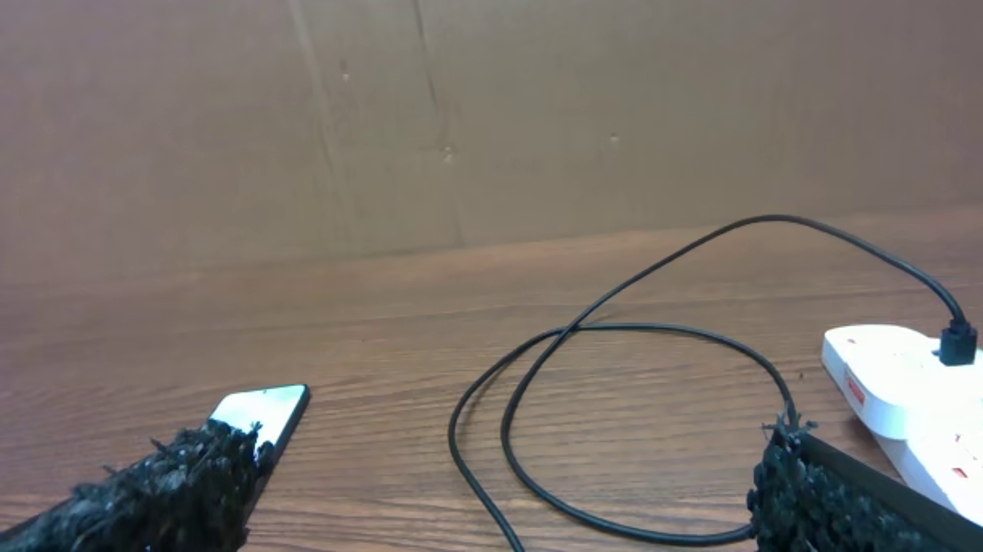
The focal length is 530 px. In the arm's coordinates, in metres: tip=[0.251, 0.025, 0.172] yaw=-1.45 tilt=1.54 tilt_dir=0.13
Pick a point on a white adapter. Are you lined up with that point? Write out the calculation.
White adapter: at (933, 407)
Where the gripper would land if lowered vertically: below the picture
Gap right in the picture ~ 0.194 m
Gap up in the picture ~ 0.135 m
Picture right, in the arm's axes = (cos(yaw), sin(yaw)) = (cos(-1.45), sin(-1.45)) = (0.121, -0.993)
Picture up, in the arm's axes = (-sin(yaw), cos(yaw)) = (0.993, 0.121)
Move = gap right * picture right + gap up * picture up = 0.194 * (0.121, -0.993) + 0.135 * (0.993, 0.121) = (0.158, -0.176) m
New position = tip + move = (0.251, 0.025) + (0.158, -0.176) = (0.409, -0.151) m
Distance to move = sqrt(0.158**2 + (-0.176)**2) = 0.237 m
Lined up (within 0.02 m)? 0.237 >= 0.02, so no
